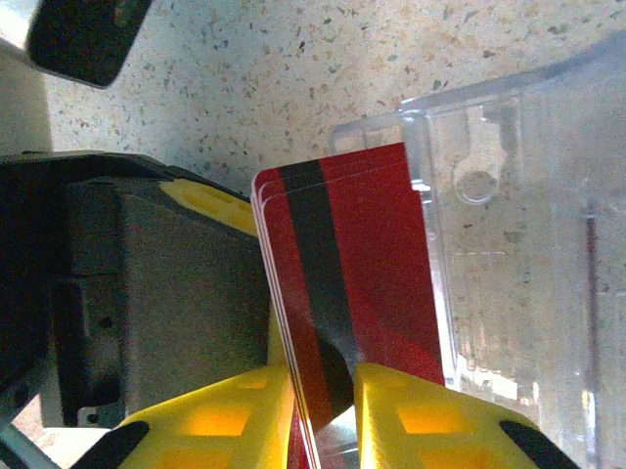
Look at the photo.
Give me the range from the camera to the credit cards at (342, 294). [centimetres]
8.8 centimetres
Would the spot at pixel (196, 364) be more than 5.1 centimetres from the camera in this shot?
Yes
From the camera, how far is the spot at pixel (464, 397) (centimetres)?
7.1 centimetres
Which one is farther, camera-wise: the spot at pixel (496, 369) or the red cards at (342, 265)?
The spot at pixel (496, 369)
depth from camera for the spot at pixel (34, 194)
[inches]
3.0 inches
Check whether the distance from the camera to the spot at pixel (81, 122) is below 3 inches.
No
